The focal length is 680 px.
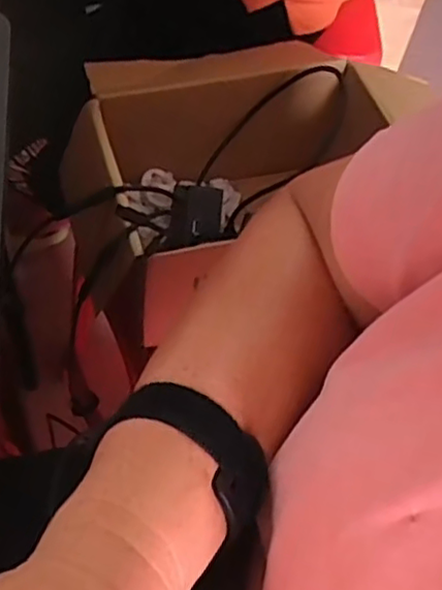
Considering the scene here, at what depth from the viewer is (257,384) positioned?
11.27 inches

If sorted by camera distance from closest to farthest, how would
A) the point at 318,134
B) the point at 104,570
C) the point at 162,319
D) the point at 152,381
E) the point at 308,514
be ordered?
the point at 104,570 < the point at 308,514 < the point at 152,381 < the point at 162,319 < the point at 318,134

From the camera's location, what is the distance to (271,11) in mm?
806

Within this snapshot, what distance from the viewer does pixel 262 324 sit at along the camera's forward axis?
0.30 meters

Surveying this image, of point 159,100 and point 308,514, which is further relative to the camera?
point 159,100

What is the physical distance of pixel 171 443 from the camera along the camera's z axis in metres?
0.25

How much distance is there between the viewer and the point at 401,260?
0.875ft

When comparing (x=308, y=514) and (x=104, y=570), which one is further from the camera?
(x=308, y=514)

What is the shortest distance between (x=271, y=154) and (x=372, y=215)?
0.56 meters

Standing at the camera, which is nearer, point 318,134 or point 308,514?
point 308,514

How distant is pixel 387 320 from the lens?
0.848ft

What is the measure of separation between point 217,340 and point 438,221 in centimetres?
10.2

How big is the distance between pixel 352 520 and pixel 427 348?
59 mm

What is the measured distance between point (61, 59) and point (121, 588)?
42.97 inches

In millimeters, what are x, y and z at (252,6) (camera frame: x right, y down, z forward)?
(34, -334, 803)

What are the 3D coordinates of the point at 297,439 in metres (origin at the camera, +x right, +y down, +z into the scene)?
(0.029, 0.055, 0.265)

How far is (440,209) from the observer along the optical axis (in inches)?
9.76

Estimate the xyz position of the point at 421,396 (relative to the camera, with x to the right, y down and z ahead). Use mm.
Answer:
(61, 31, 219)

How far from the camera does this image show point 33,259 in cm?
122.8

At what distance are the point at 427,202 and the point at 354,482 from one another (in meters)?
0.10

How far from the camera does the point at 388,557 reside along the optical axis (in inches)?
8.20

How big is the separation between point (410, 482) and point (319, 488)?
0.115 feet

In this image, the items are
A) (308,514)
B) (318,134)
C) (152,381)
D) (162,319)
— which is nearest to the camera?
(308,514)
